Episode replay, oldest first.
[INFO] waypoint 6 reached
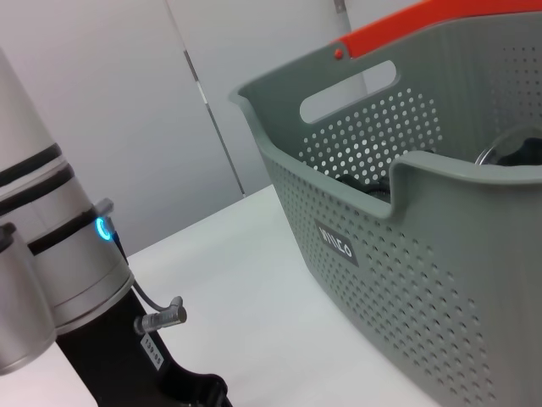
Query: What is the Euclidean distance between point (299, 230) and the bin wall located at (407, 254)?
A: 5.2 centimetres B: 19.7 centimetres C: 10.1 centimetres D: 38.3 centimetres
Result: B: 19.7 centimetres
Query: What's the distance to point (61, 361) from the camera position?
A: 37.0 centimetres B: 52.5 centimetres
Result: B: 52.5 centimetres
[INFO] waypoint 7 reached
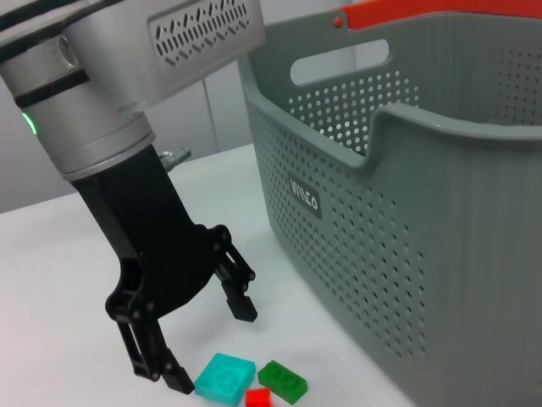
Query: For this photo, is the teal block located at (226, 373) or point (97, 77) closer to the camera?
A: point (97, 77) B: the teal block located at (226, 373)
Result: A: point (97, 77)
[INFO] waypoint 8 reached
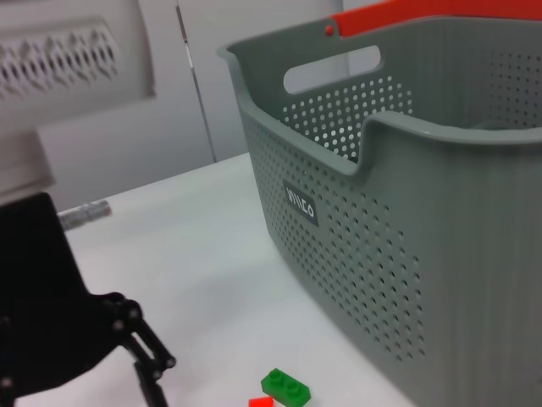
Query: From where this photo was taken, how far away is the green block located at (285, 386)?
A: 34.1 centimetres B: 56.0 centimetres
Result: A: 34.1 centimetres
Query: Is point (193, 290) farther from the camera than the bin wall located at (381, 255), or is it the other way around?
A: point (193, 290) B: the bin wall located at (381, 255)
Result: A: point (193, 290)
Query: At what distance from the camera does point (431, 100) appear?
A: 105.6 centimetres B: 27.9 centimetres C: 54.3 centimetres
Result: C: 54.3 centimetres
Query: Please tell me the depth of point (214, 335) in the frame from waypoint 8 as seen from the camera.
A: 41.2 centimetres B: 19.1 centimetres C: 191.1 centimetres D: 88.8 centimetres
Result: A: 41.2 centimetres
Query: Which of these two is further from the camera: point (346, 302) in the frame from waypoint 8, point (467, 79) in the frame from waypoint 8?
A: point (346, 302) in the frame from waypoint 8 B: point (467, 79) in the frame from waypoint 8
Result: B: point (467, 79) in the frame from waypoint 8
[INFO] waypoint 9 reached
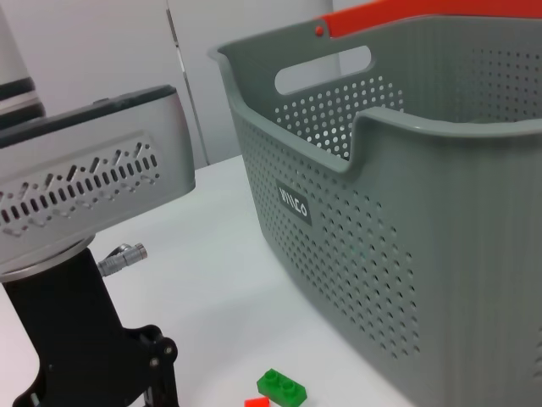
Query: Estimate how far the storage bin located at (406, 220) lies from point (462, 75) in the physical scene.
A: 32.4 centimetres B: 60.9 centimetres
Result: A: 32.4 centimetres
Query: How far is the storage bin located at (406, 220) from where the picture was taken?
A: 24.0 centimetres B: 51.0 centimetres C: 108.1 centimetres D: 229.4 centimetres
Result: A: 24.0 centimetres
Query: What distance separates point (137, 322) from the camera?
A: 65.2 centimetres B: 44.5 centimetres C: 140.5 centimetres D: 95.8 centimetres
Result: B: 44.5 centimetres
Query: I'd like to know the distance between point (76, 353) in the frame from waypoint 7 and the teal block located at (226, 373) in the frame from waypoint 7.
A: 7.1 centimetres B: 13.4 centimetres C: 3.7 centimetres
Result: B: 13.4 centimetres
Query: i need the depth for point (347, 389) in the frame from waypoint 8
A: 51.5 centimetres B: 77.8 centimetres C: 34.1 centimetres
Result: C: 34.1 centimetres
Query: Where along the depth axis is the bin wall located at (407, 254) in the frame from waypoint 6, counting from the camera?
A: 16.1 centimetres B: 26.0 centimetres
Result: B: 26.0 centimetres
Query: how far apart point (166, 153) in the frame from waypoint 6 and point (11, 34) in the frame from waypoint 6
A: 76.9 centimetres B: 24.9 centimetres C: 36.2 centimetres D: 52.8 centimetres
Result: B: 24.9 centimetres
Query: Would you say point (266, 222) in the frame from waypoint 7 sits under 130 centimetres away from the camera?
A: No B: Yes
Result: B: Yes
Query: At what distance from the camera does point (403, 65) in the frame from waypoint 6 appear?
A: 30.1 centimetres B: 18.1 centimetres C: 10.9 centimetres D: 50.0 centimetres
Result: D: 50.0 centimetres
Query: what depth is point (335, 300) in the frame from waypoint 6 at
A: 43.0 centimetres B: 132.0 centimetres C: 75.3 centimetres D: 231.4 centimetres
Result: A: 43.0 centimetres
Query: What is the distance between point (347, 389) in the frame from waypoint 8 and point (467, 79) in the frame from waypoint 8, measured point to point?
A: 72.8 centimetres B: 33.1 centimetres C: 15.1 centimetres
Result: B: 33.1 centimetres
